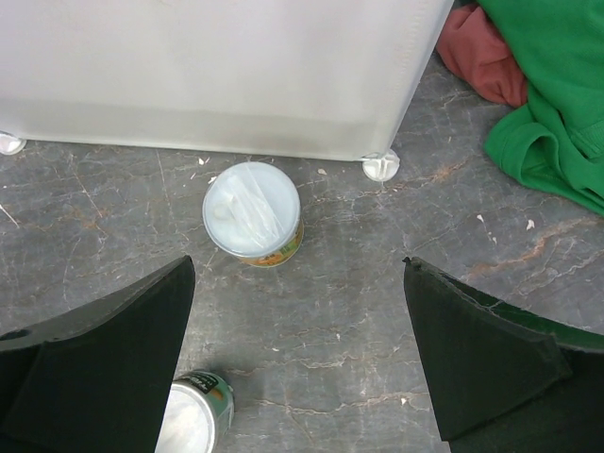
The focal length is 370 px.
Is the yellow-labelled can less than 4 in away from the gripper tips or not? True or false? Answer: false
